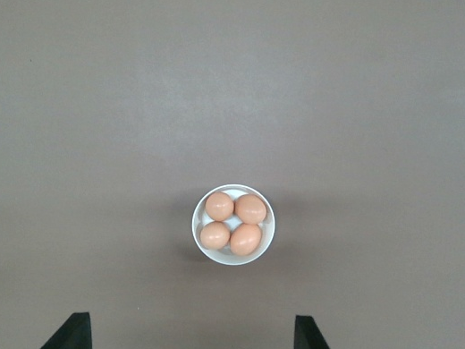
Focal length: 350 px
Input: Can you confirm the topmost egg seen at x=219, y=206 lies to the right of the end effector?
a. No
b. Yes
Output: b. Yes
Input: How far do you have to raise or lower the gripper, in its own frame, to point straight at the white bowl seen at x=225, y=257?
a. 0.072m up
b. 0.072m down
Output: b. 0.072m down
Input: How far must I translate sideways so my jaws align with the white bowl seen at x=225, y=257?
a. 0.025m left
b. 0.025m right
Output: b. 0.025m right
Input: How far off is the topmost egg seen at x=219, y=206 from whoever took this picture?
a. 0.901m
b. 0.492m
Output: b. 0.492m
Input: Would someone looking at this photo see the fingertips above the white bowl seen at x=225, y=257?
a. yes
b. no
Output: b. no
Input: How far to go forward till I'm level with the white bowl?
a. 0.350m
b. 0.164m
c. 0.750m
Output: a. 0.350m
